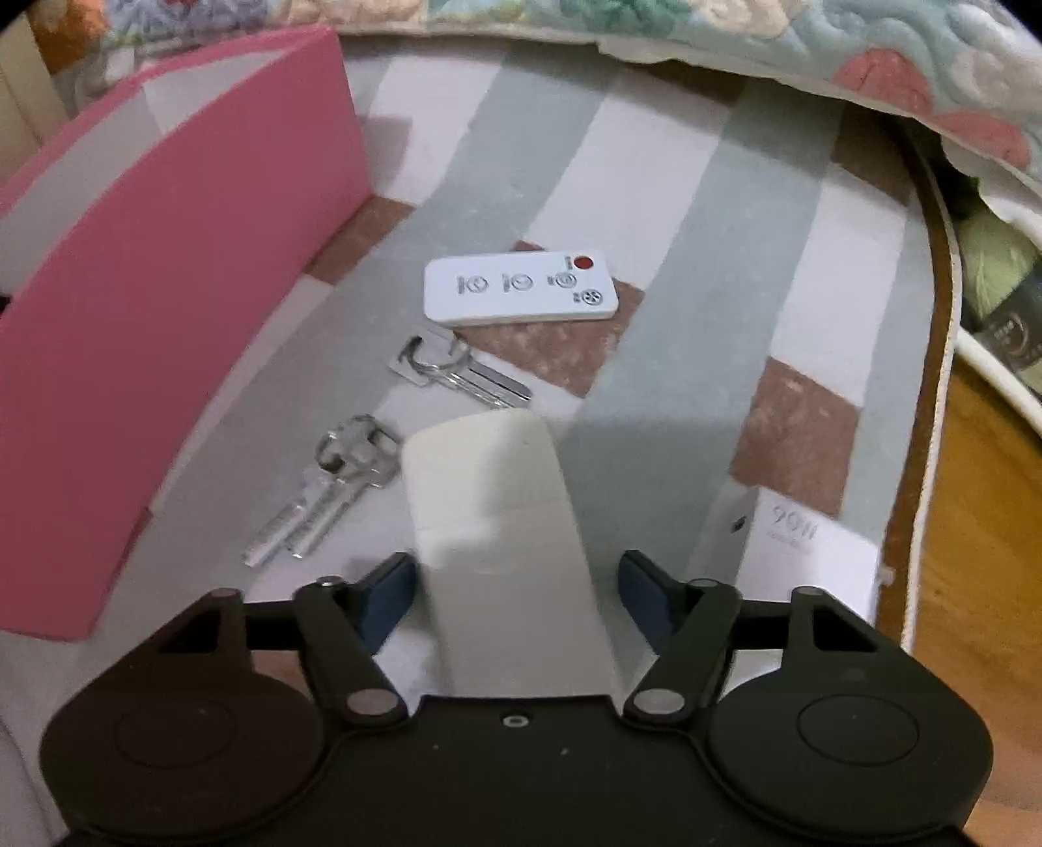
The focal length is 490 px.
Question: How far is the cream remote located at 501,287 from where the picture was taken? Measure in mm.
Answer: about 206 millimeters

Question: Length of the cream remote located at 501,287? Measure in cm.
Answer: about 8.4 centimeters

